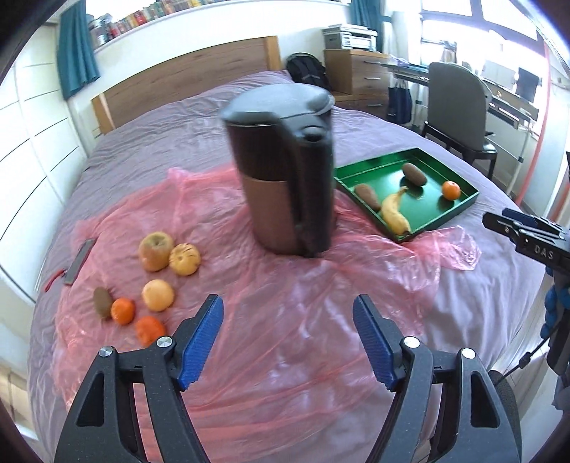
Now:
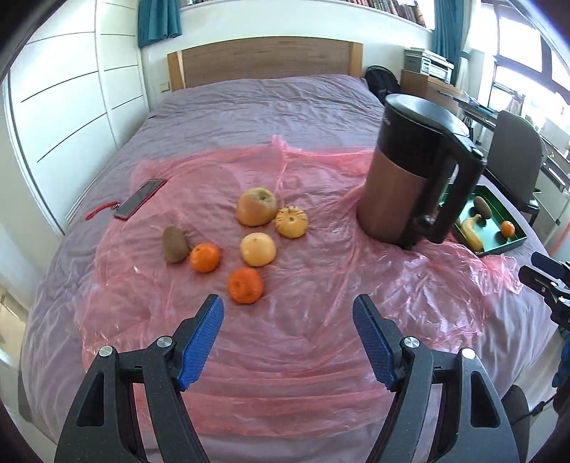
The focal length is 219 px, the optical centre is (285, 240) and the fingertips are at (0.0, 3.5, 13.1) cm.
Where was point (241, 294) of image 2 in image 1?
[145, 341]
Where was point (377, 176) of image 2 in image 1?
[245, 191]
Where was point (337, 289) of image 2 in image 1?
[226, 322]
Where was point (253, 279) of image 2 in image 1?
[152, 326]
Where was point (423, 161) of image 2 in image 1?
[268, 165]
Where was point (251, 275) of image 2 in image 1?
[150, 323]
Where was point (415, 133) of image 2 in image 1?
[251, 137]
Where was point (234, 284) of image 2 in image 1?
[139, 333]
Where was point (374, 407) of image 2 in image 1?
[277, 437]
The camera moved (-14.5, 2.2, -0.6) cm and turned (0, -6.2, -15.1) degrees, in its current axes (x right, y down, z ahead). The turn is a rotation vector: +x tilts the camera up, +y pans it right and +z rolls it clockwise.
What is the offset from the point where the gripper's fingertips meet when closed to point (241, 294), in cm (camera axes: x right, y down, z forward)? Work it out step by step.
Match in image 1: (145, 341)
Lens distortion: too large to triangulate
Depth by eye ≈ 26.7 cm
Right of the camera ≈ -5.6 cm
Down from the camera ≈ 6.8 cm
Offset = (right, down, depth) - fingertips = (-5.6, 6.8, 26.7) - (0.0, 3.5, 13.1) = (-5.6, 3.3, 13.6) cm
Would closing now pinch that exact spot? no
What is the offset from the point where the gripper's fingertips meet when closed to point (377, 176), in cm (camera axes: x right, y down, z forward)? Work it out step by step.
Match in image 1: (245, 191)
Lens distortion: too large to triangulate
Depth by eye ≈ 30.4 cm
Right of the camera ≈ 14.0 cm
Down from the camera ≈ -9.8 cm
Offset = (right, down, depth) - fingertips = (14.0, -9.8, 30.4) - (0.0, 3.5, 13.1) = (14.0, -13.3, 17.3) cm
Would closing now pinch that exact spot? no
